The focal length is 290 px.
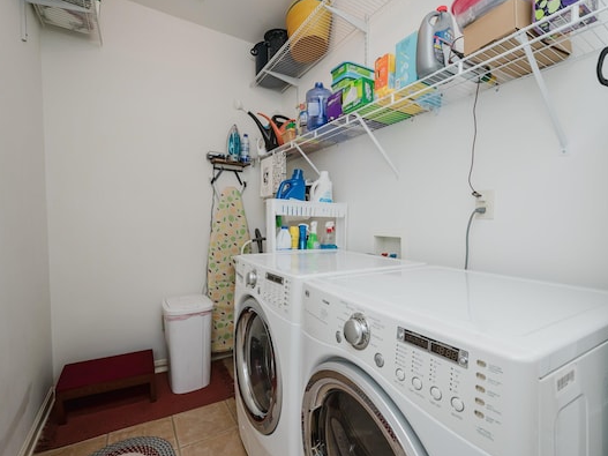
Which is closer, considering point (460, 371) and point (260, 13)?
point (460, 371)

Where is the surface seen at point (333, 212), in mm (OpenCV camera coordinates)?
(214, -102, 1992)

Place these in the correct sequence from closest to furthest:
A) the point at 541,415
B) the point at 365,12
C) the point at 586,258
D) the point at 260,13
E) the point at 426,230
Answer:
the point at 541,415
the point at 586,258
the point at 426,230
the point at 365,12
the point at 260,13

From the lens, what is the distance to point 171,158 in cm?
242

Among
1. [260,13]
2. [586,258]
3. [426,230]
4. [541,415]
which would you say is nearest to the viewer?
[541,415]

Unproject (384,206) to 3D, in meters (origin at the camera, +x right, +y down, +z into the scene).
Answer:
(0.49, -0.13, 1.72)

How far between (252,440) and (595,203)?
1.64 meters

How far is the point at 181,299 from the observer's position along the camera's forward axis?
227 cm

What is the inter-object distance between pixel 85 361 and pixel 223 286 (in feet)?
3.31

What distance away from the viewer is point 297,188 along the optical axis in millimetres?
2032

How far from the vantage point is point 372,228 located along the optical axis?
1805 mm

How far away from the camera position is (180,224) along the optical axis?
8.10ft

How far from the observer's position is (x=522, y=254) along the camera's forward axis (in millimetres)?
1077

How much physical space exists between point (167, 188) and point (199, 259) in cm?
63

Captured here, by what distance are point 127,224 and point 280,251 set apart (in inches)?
50.0

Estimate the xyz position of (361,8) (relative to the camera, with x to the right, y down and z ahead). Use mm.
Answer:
(366, -1363, 1818)

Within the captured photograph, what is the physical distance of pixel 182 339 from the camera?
2.05m

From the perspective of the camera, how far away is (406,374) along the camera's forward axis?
0.58m

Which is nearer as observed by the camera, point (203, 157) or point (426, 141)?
point (426, 141)

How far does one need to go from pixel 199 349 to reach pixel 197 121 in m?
1.81

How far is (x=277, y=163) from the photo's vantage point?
7.52ft

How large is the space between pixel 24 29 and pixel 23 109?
1.49ft

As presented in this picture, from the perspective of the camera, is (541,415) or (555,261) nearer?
(541,415)
